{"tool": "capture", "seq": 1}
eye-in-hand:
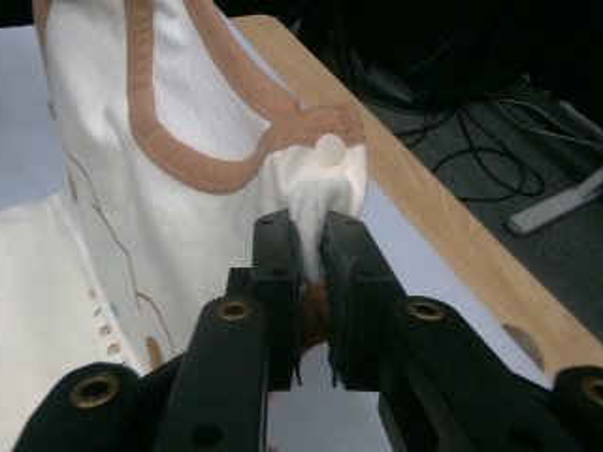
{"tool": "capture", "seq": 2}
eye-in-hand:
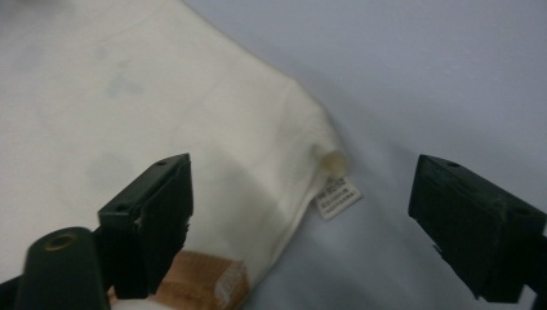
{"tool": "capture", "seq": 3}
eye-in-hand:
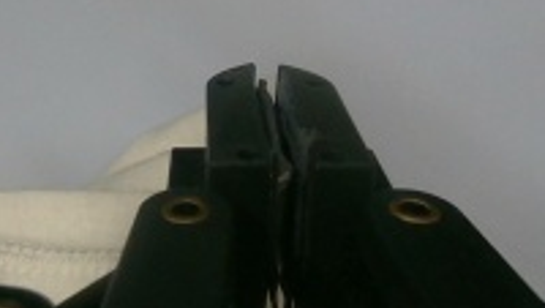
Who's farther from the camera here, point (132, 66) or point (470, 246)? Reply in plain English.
Point (132, 66), it's more distant.
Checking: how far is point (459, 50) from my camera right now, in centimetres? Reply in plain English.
Point (459, 50) sits about 22.7 centimeters away.
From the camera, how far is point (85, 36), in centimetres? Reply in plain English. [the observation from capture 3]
23.5 centimeters.
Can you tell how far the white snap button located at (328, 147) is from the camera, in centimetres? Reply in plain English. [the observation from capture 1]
It's roughly 11.8 centimeters from the lens.
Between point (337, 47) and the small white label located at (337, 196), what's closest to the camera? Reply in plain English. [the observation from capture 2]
The small white label located at (337, 196) is closer to the camera.
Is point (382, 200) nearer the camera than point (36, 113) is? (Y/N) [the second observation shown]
Y
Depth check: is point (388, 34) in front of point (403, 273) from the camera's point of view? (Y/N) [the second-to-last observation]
N
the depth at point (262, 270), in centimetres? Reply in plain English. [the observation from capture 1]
Somewhere near 8.0 centimeters.
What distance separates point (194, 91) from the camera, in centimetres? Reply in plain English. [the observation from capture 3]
Roughly 22.0 centimeters.
